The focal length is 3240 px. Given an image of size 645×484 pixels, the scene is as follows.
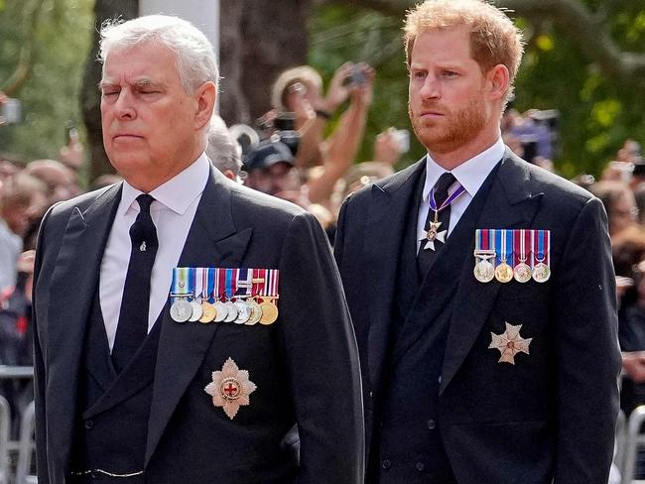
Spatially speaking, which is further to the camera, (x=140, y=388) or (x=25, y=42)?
(x=25, y=42)

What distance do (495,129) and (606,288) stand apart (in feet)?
2.52

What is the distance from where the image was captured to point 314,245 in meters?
7.89

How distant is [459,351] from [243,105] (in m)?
12.9

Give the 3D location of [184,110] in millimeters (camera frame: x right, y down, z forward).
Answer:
(-336, -319, 7855)

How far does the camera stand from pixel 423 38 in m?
10.00

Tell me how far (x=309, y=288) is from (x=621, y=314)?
26.9ft

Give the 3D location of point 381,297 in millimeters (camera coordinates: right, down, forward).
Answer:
(178, 166, 9742)

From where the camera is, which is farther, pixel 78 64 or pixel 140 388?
pixel 78 64

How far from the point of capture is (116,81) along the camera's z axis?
7.76 metres

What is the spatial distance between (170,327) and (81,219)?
2.15 ft

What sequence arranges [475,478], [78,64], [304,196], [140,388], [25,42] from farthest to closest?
[78,64] > [25,42] > [304,196] > [475,478] > [140,388]

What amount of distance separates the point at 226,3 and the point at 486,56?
12.3 m

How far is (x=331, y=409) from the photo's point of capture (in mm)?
7781

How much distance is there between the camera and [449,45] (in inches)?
389

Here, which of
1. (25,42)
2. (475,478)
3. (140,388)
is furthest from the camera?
(25,42)

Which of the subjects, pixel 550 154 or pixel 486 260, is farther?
pixel 550 154

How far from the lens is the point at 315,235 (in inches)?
311

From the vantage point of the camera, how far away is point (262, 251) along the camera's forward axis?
7.87m

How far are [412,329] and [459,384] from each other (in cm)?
25

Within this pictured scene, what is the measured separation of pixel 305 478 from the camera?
7.76 metres

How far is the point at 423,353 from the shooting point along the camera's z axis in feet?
31.3

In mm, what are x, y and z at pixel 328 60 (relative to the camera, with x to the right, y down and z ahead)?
(75, -2106, 37625)
